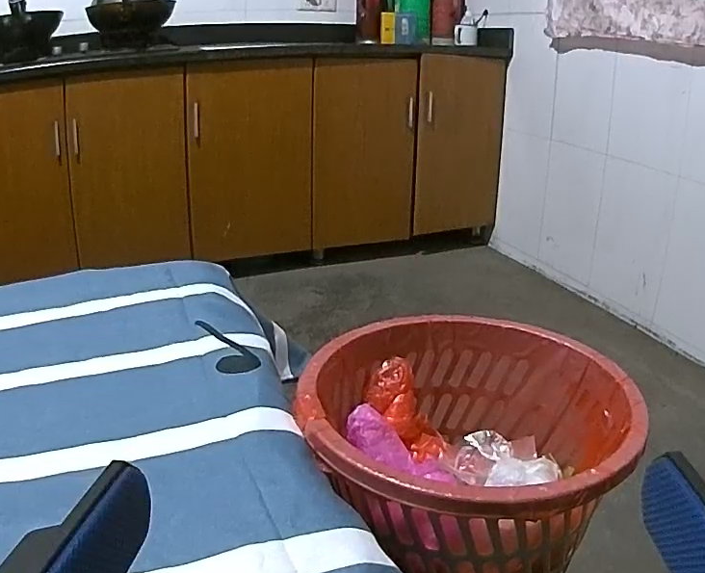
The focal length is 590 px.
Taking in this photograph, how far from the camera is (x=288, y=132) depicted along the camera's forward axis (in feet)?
6.203

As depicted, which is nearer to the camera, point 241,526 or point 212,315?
point 241,526

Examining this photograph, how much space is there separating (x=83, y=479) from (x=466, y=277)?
181.2 cm

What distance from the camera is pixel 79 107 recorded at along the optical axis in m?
1.610

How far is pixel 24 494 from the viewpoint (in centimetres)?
32.9

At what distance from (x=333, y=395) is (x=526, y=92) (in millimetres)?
1821

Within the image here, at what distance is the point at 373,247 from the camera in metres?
2.286

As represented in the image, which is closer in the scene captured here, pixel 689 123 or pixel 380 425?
pixel 380 425

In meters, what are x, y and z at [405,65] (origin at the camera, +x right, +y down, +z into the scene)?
(0.176, -0.761, 1.948)

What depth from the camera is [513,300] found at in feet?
6.178

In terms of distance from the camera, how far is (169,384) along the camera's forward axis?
0.459 m

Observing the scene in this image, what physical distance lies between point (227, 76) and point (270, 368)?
1490 mm

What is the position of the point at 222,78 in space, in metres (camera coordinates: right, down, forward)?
(-0.411, -0.647, 1.749)

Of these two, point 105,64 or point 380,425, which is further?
point 105,64

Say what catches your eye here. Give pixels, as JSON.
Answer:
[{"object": "red slatted basket", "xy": [467, 437]}]

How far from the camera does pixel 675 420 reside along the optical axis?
48.06 inches

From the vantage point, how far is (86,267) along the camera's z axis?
1.793 m

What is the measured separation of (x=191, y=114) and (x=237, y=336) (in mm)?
1406
